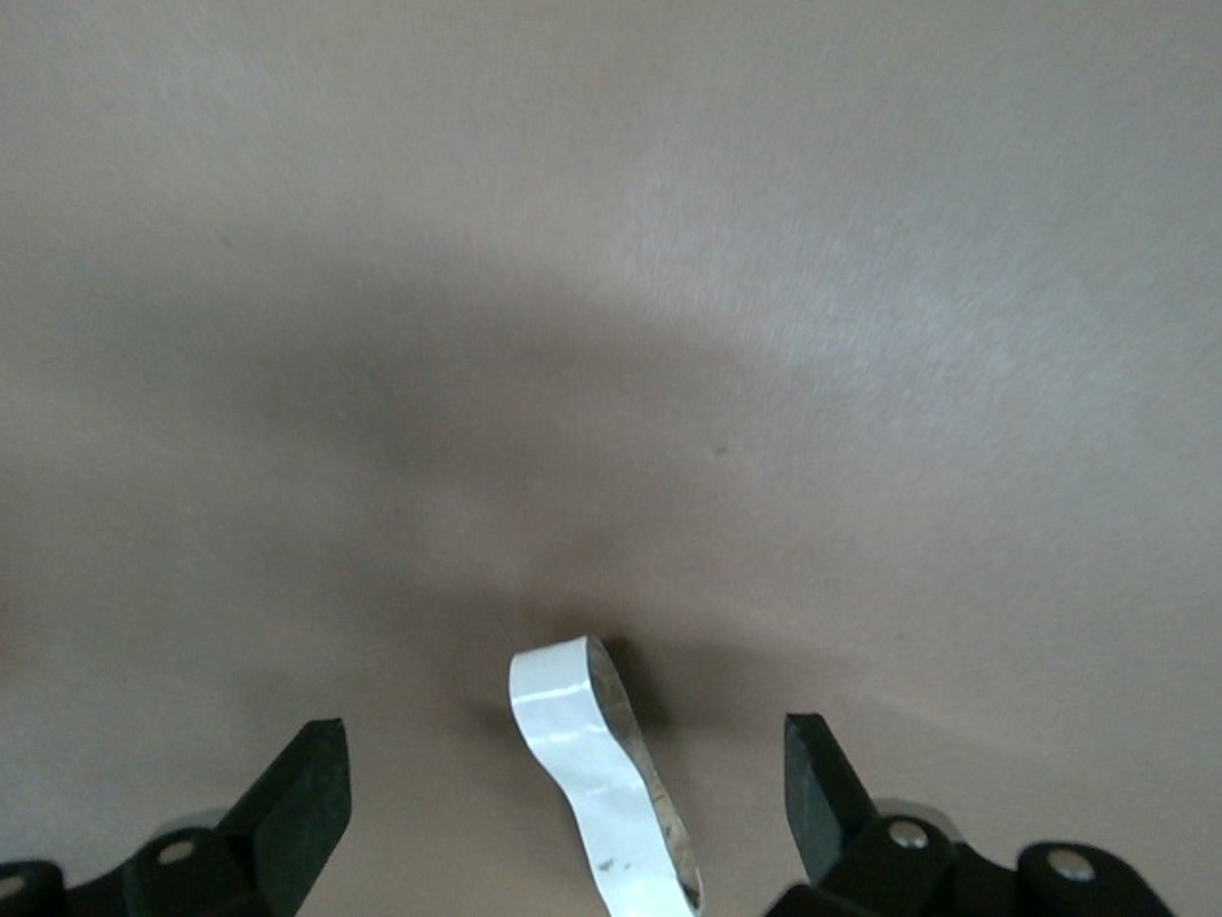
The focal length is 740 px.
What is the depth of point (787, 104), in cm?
14.7
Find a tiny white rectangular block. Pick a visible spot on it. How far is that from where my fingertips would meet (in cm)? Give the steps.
Where the fingertips would meet: at (567, 730), depth: about 16.4 cm
Tiny white rectangular block: at (598, 772), depth: about 15.4 cm
Ahead = object depth - fingertip depth = 15.4 - 16.4 = -1.0 cm
Right of the fingertips: about 0.7 cm
Down from the fingertips: about 0.5 cm
Distance = sqrt(ahead^2 + right^2 + down^2) = sqrt((-1.0)^2 + 0.7^2 + 0.5^2) = 1.3 cm
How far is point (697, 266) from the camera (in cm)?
15.3
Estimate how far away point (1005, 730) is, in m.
0.17
